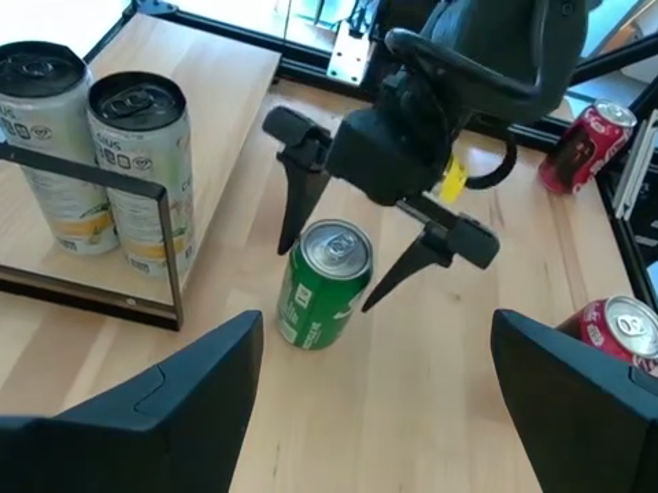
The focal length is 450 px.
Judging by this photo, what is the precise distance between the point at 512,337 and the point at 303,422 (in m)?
0.31

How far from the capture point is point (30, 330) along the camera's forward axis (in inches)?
14.27

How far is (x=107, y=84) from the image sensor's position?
26.0 cm

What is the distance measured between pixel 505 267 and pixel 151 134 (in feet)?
1.38

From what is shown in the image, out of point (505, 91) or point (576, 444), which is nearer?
point (576, 444)

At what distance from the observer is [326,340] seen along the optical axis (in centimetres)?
38.6

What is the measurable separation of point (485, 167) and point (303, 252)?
410mm

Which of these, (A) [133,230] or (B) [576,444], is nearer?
(B) [576,444]

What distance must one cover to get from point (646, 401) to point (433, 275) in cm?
43.4

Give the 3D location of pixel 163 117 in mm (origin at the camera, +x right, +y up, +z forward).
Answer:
(-95, 74, 255)

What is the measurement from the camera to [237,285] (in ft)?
1.41

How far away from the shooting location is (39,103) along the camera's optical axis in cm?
24.4

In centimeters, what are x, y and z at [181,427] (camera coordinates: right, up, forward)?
(-2.1, -2.6, 6.3)

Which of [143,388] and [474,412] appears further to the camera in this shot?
[474,412]

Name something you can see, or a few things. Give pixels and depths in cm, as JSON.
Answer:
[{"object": "green can", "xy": [317, 308], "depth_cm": 33.6}]

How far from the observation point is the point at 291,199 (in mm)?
324

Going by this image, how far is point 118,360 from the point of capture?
0.36m

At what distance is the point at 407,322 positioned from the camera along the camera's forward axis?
44.6 cm
